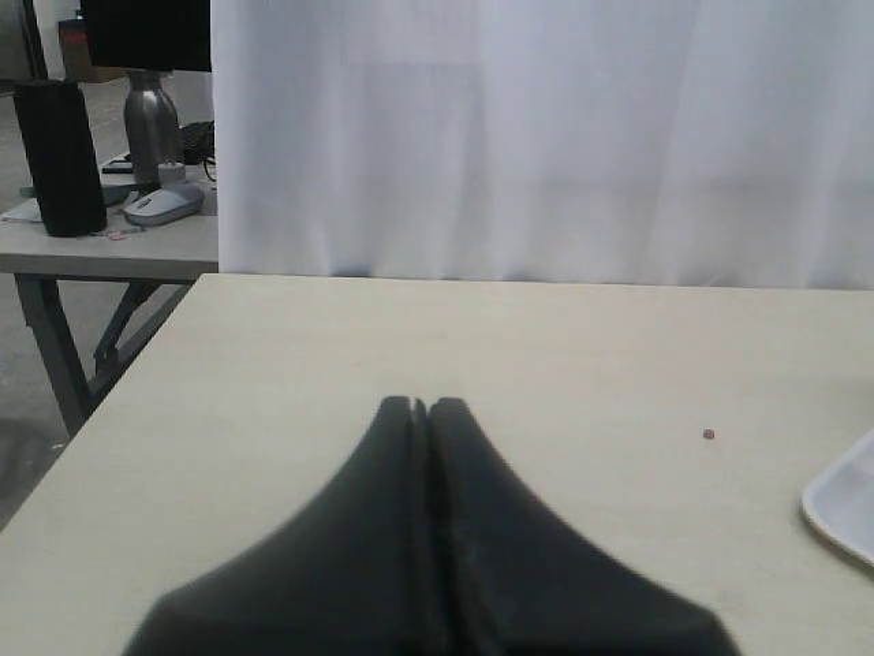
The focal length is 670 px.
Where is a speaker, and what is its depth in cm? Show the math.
Location: (49, 105)
Edge pixels: (45, 81), (75, 235)
Size in pixels = sqrt((75 - 45)^2 + (235 - 81)^2) = 157 px
Physical size: about 18.8 cm
Depth = focal length * physical size / size in pixels = 670 * 18.8 / 157 = 80.2 cm
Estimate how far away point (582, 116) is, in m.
0.62
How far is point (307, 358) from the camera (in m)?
0.57
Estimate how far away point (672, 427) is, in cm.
48.9
